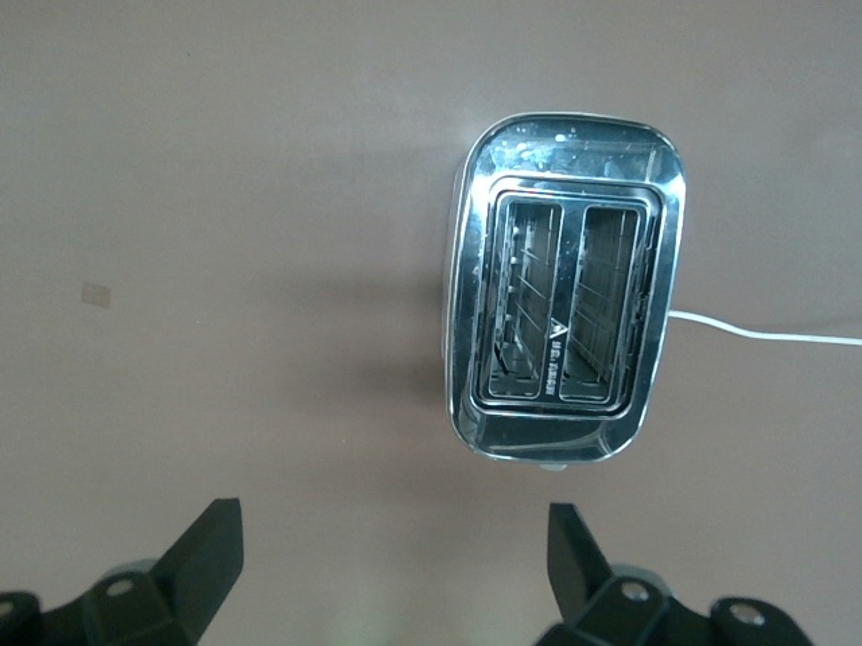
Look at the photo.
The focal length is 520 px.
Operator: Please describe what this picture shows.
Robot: A two-slot toaster with a shiny metallic top and a white cord is seen from above on a plain, light brownish-grey surface, with two dark gripper fingers at the bottom of the view.
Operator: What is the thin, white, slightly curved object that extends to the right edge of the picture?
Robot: It appears to be a power cord.
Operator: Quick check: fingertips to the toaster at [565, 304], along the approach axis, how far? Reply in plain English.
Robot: About 209 mm, forward only.
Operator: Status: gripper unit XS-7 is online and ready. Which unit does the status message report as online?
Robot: Gripper unit XS-7
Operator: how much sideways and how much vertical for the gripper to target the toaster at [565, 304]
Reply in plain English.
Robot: Move 104 mm to the right and 50 mm up to align with the toaster at [565, 304].
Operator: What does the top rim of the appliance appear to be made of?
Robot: It appears to be made of polished metal.
